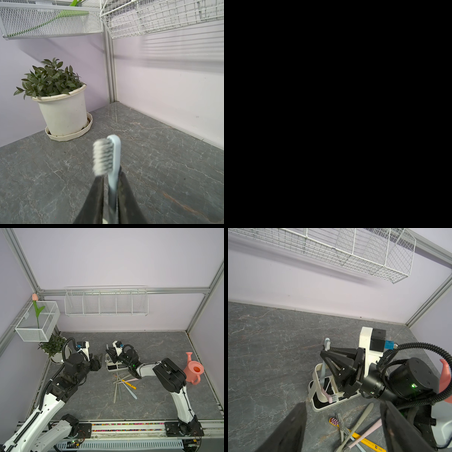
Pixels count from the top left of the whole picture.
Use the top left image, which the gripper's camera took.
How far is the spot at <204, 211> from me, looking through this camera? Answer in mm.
209
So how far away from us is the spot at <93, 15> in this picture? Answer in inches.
15.2
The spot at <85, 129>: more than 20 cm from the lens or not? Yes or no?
yes
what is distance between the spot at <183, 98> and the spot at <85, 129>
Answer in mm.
314
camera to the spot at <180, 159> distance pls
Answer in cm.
30.0
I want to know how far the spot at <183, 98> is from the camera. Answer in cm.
37.4
